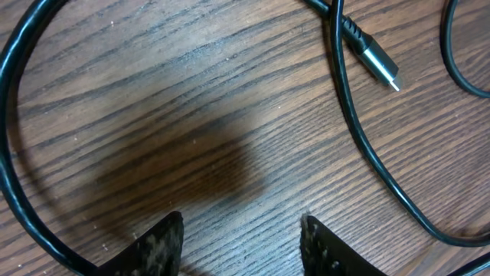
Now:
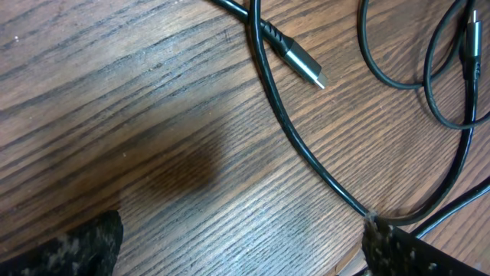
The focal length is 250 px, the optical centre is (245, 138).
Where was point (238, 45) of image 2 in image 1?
[313, 40]
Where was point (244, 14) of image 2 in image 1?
[325, 8]
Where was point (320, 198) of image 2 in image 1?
[380, 206]
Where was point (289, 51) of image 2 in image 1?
[366, 50]
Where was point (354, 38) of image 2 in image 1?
[436, 39]
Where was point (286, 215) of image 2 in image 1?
[343, 219]
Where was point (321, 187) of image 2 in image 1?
[383, 195]
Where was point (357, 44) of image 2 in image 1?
[438, 46]
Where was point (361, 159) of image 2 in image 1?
[429, 169]
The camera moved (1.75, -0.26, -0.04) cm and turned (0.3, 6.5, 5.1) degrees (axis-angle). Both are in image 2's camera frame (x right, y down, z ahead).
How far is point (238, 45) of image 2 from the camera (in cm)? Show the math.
In image 1: (313, 40)
Lens distortion: small
Without the rotation = (313, 40) rotated by (-0.3, -6.5, -5.1) degrees = (275, 39)
Parallax in x = 275 − 238 = 37 px
Pixels from centre = 275 − 245 = 30 px
Depth = (focal length × move right − pixels from centre × move ahead) ÷ parallax = (250 × 1.75 − 30 × (-0.04)) ÷ 37 = (437.5 − (-1.2)) ÷ 37 = 438.7 ÷ 37 = 11.9 cm
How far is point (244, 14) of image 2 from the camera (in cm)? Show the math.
In image 1: (325, 8)
Lens distortion: small
Without the rotation = (325, 8) rotated by (-0.3, -6.5, -5.1) degrees = (283, 8)
Parallax in x = 283 − 244 = 39 px
Pixels from centre = 283 − 245 = 38 px
Depth = (focal length × move right − pixels from centre × move ahead) ÷ parallax = (250 × 1.75 − 38 × (-0.04)) ÷ 39 = (437.5 − (-1.52)) ÷ 39 = 439.02 ÷ 39 = 11.3 cm
